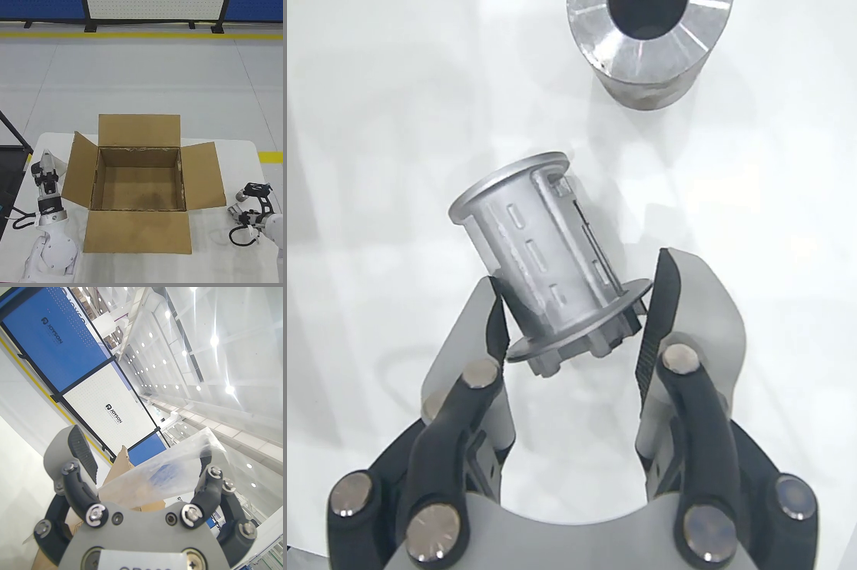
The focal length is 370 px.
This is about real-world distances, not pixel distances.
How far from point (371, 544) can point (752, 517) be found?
2.67 inches

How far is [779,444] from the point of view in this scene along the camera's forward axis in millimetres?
168

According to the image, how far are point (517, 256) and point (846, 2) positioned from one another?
0.450ft

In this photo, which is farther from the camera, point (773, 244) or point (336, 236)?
point (336, 236)

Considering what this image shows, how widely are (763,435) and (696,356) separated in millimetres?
117

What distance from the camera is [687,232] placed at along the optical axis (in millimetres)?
146

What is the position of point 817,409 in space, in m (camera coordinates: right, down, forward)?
(0.107, 0.056, 0.159)

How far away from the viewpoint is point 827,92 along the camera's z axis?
118mm

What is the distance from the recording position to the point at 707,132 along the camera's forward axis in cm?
13.1

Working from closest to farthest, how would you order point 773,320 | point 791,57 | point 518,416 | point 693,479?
point 693,479 → point 791,57 → point 773,320 → point 518,416

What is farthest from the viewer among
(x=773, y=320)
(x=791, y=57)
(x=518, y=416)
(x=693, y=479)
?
(x=518, y=416)

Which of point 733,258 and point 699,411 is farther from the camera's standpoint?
point 733,258

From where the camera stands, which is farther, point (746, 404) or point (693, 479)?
point (746, 404)

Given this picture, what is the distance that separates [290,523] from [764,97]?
39.2 centimetres

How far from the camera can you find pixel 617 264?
156mm

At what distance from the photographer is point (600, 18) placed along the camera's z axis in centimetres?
7.8

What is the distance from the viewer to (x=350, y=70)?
0.15 meters

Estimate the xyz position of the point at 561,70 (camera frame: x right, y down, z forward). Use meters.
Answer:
(-0.005, -0.078, 0.134)

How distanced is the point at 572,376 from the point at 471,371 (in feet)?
0.32

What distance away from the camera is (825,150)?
0.409ft

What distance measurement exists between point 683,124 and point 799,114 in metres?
0.04

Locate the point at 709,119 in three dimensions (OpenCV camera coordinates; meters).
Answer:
(0.049, -0.058, 0.129)

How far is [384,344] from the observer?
0.20 meters
